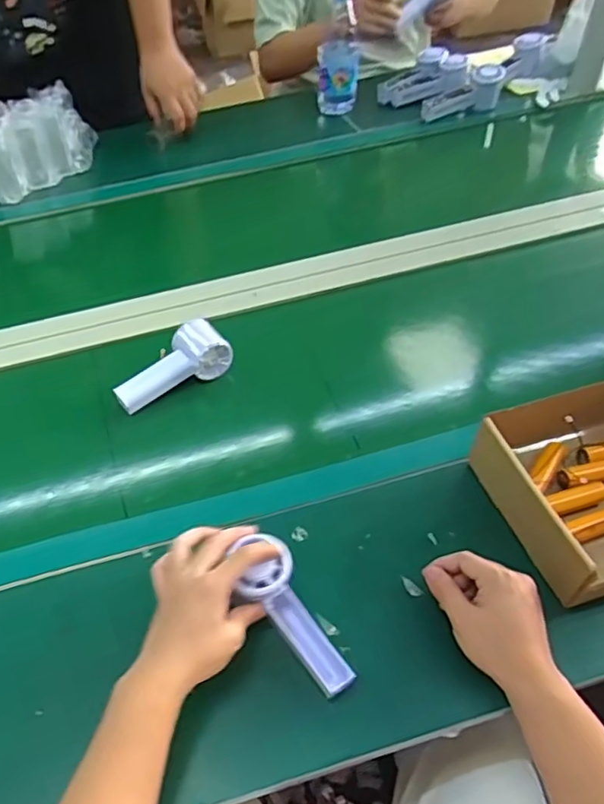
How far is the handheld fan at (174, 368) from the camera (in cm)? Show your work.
Edge pixels: (130, 415), (218, 332)
True size ≈ 15.0 cm
Size in pixels = sqrt((218 - 130)^2 + (415 - 332)^2) = 121 px
Focal length ≈ 610 px
Distance from the camera = focal length * true size / size in pixels = 610 * 15.0 / 121 = 75.6 cm
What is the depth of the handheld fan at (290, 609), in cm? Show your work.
Edge pixels: (242, 538), (328, 699)
True size ≈ 15.9 cm
Size in pixels = sqrt((328 - 242)^2 + (699 - 538)^2) = 183 px
Distance from the camera = focal length * true size / size in pixels = 610 * 15.9 / 183 = 53.0 cm
